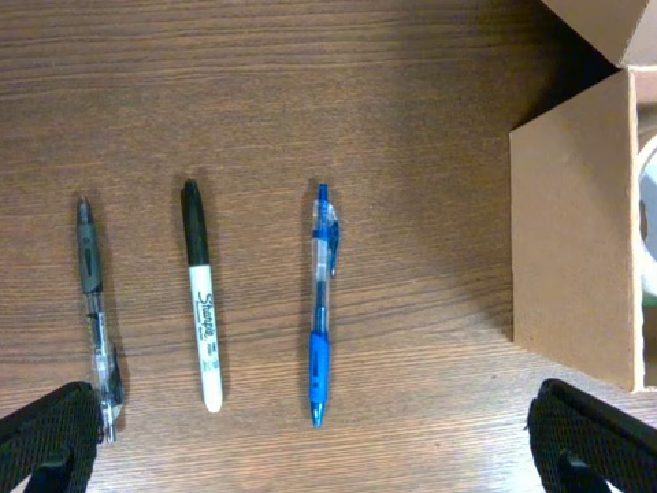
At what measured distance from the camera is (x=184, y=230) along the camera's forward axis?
0.877ft

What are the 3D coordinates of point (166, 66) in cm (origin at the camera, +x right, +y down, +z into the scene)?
(-9.9, -11.0, 26.9)

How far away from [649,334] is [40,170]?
39.0 cm

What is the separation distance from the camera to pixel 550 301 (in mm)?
235

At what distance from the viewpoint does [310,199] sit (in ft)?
0.89

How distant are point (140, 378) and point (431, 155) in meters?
0.22

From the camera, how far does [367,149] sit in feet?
0.90

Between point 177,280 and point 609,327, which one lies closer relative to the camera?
point 609,327

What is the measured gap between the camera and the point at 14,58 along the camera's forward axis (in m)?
0.26

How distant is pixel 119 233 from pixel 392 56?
199 millimetres

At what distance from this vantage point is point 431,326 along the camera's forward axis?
10.82 inches

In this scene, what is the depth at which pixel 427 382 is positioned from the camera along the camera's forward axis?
0.27 meters

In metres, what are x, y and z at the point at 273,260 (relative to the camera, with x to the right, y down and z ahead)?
(-0.034, 0.009, 0.270)

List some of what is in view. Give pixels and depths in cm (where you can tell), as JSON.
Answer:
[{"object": "clear dark pen", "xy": [96, 315]}, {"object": "blue pen", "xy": [320, 301], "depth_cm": 26.6}, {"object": "box wall", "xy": [575, 234], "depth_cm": 21.0}, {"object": "black-capped white marker", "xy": [201, 296], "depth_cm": 25.6}]

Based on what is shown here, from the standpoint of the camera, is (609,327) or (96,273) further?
(96,273)

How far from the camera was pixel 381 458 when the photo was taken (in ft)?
0.89

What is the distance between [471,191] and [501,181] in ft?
0.07
